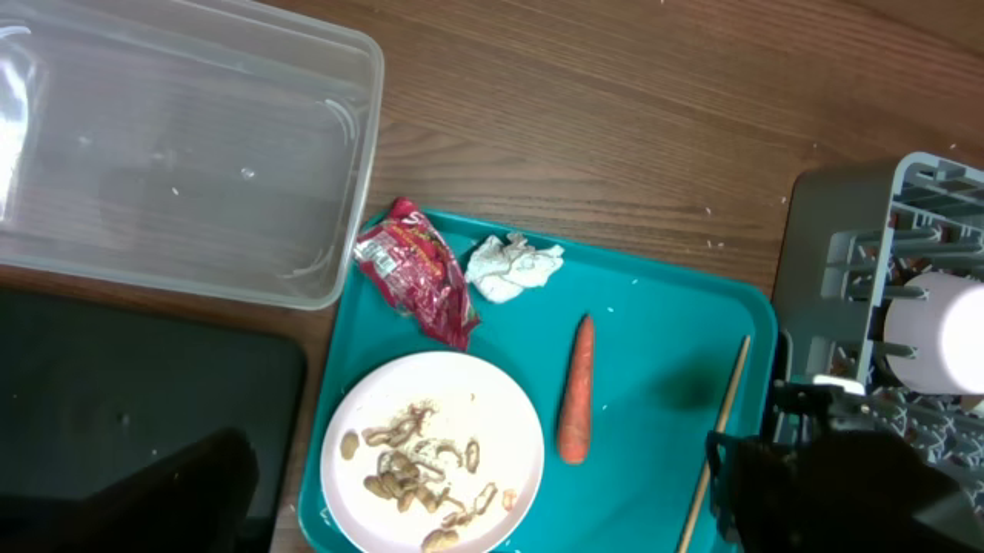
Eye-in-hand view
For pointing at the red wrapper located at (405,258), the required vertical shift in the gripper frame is down.
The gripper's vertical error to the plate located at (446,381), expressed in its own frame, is 7.7 inches down.
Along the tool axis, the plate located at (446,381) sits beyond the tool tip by 10.8 inches.
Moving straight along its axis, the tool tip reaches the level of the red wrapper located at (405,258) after 11.9 inches.
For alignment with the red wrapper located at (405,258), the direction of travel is left.
